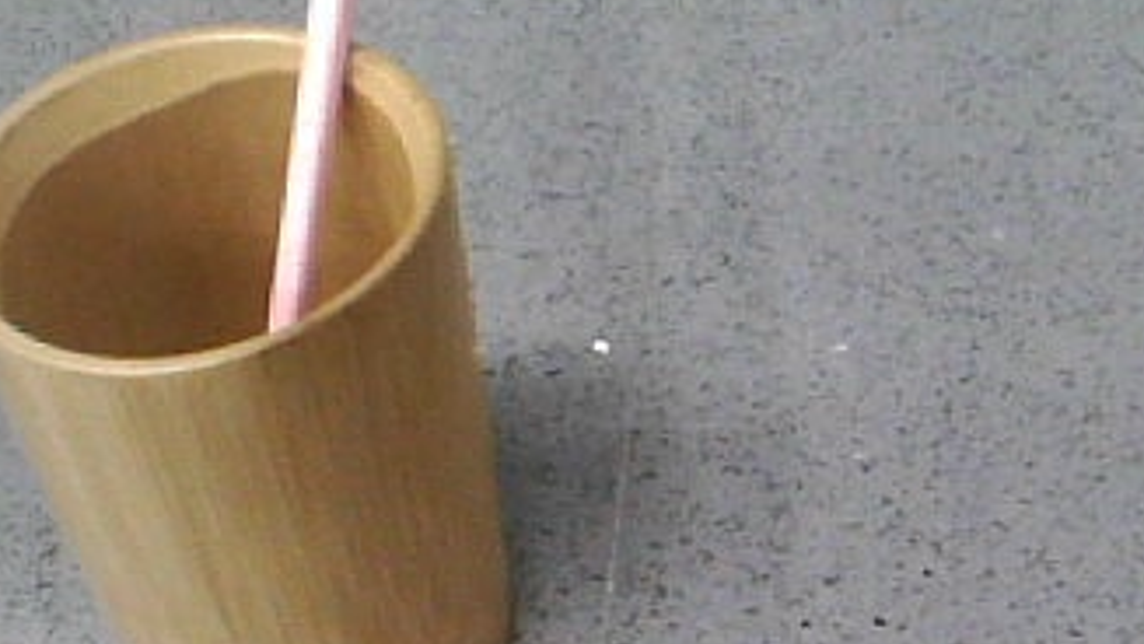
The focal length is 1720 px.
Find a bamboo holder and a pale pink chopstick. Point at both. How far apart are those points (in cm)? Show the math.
Bamboo holder: at (278, 502), depth ≈ 26.9 cm
Pale pink chopstick: at (334, 12), depth ≈ 28.9 cm
Difference across the image ≈ 8.1 cm
Depth difference = 28.9 - 26.9 = 2.0 cm
Total distance = √(difference across the image² + depth difference²) = √(8.1² + 2.0²) = 8.3 cm
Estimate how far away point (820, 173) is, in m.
0.467
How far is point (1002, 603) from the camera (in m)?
0.371
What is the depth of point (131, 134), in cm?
30.1
